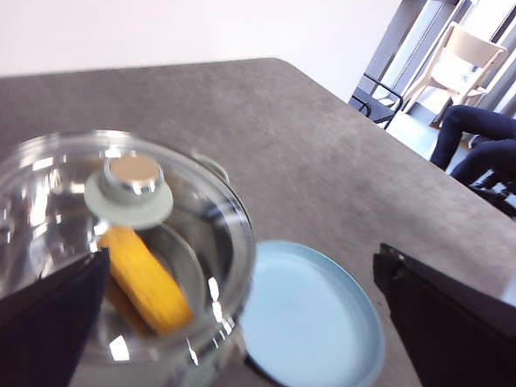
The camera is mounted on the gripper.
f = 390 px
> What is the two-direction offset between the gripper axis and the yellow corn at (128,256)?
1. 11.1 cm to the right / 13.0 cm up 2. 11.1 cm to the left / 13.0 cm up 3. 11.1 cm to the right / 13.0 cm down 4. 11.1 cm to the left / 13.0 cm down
4. 11.1 cm to the left / 13.0 cm down
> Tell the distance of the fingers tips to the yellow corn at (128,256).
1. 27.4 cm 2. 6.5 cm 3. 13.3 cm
1. 27.4 cm
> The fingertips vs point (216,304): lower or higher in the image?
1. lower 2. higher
2. higher
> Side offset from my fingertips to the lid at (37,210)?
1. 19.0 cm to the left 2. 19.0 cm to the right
1. 19.0 cm to the left
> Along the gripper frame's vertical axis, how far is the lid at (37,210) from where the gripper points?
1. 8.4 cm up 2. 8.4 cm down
2. 8.4 cm down
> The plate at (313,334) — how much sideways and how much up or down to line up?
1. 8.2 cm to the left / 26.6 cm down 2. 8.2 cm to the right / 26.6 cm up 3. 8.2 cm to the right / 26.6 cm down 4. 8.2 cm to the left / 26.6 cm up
3. 8.2 cm to the right / 26.6 cm down
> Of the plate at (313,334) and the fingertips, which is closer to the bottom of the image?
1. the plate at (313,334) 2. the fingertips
1. the plate at (313,334)
